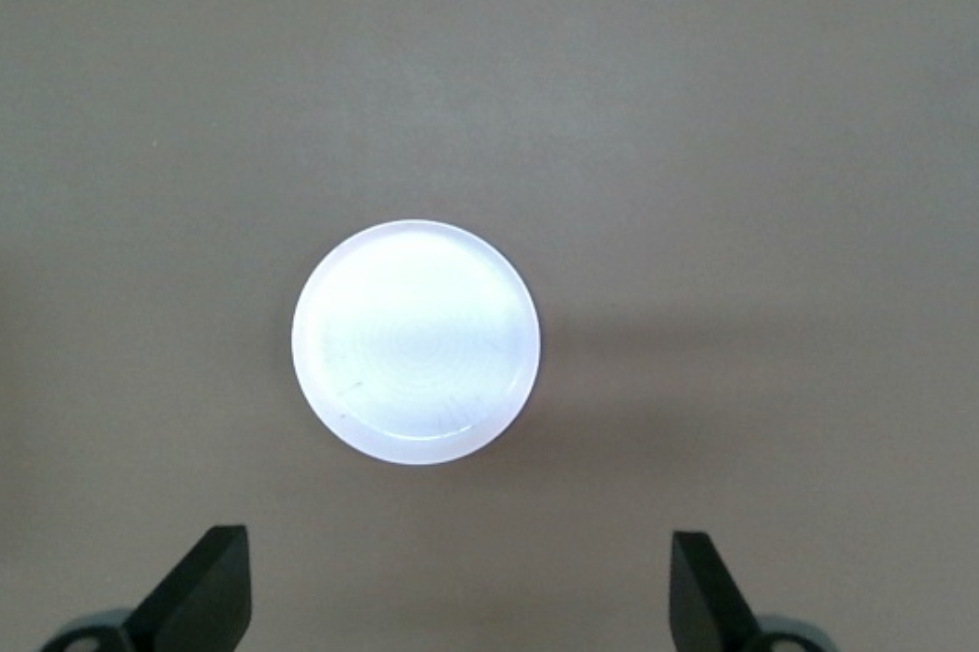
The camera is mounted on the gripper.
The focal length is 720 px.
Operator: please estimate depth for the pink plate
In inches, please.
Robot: I'd estimate 21.6 inches.
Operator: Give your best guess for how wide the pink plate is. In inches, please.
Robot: I'd estimate 7.4 inches.
